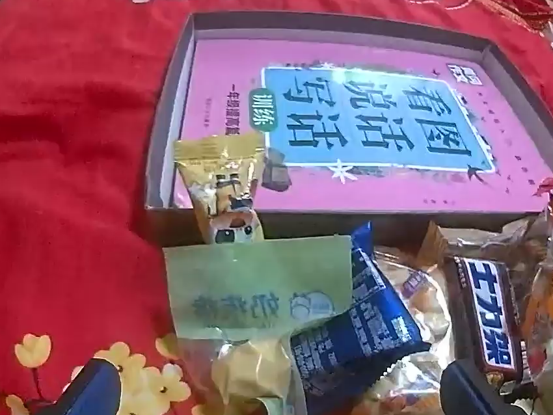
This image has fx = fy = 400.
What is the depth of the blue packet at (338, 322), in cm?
16.7
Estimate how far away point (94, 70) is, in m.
0.27
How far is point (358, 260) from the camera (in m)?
0.17
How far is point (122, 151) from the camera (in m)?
0.24
